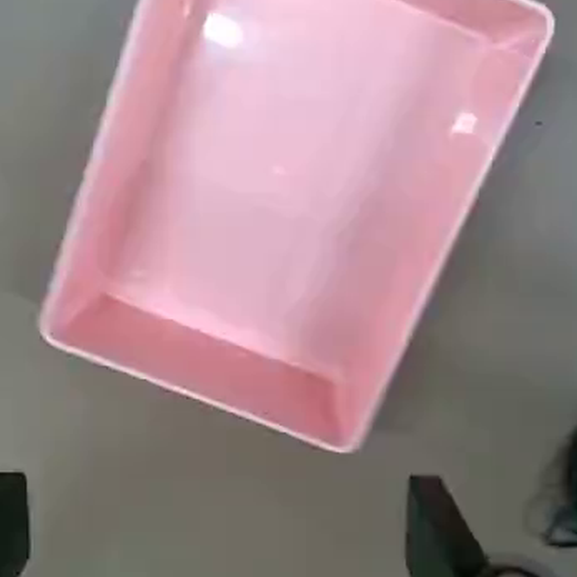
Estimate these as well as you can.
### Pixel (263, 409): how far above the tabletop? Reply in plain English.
Its height is 7.9 centimeters.

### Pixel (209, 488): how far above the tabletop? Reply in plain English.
It's 0.0 centimeters up.

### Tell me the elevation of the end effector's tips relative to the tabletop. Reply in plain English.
I'd estimate 38.1 centimeters.

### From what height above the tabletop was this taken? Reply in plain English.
The camera is at 51.7 centimeters.

